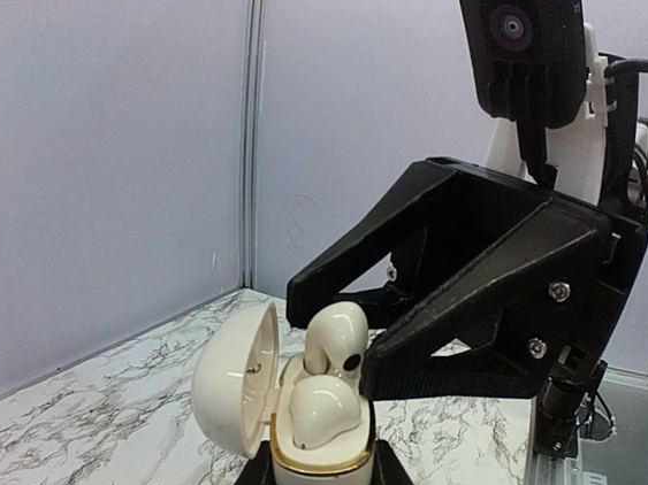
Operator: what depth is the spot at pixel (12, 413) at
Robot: 414mm
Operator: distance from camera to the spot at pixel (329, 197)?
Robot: 878mm
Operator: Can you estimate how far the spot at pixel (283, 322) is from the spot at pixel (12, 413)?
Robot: 556mm
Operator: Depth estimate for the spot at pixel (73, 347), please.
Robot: 597mm
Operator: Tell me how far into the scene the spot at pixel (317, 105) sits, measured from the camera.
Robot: 843mm
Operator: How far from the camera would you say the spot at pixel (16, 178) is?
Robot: 470mm
